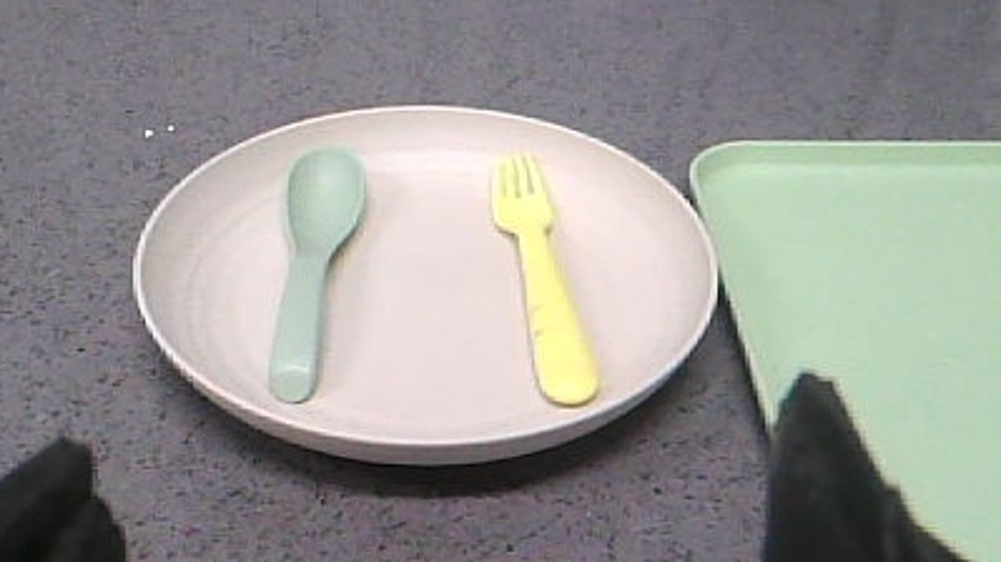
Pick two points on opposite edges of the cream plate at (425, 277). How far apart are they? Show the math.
True span ≈ 22.0 cm
Edge pixels: (134, 284), (716, 284)
Span in pixels = 716 − 134 = 582 px
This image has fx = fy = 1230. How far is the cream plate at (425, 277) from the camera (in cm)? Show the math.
Depth = focal length × true span / span in pixels = 1230 × 22.0 / 582 = 46.5 cm
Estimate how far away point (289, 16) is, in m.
0.739
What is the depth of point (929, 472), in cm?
42.5
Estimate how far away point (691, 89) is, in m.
0.675
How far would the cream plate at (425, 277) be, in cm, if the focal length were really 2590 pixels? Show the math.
Depth = focal length × true span / span in pixels = 2590 × 22.0 / 582 = 97.9 cm
